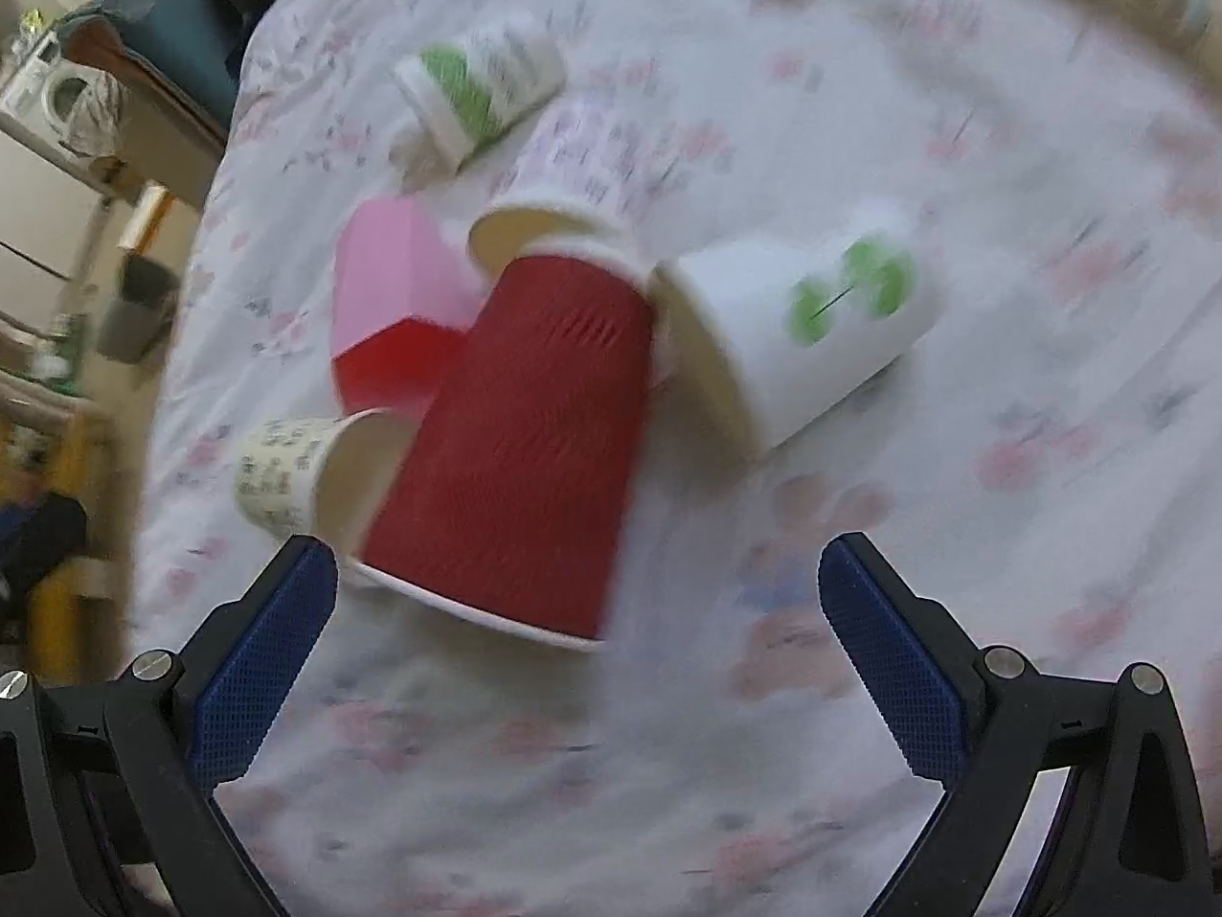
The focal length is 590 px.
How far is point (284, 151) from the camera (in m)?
0.384
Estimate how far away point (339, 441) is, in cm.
19.9
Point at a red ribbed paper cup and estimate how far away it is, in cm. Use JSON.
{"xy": [496, 523], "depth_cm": 15.6}
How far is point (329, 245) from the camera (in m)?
0.334
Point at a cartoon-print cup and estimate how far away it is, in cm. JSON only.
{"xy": [779, 329], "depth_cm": 15.2}
